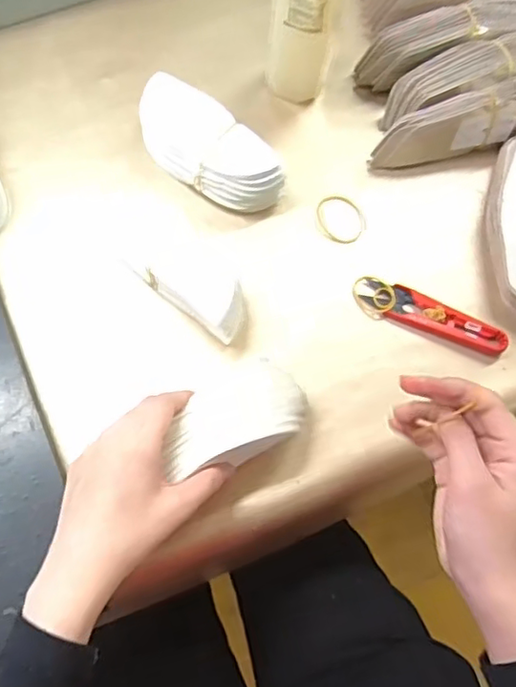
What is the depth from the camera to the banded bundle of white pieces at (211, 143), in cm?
51.0
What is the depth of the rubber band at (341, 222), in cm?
51.8
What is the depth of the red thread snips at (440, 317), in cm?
48.0
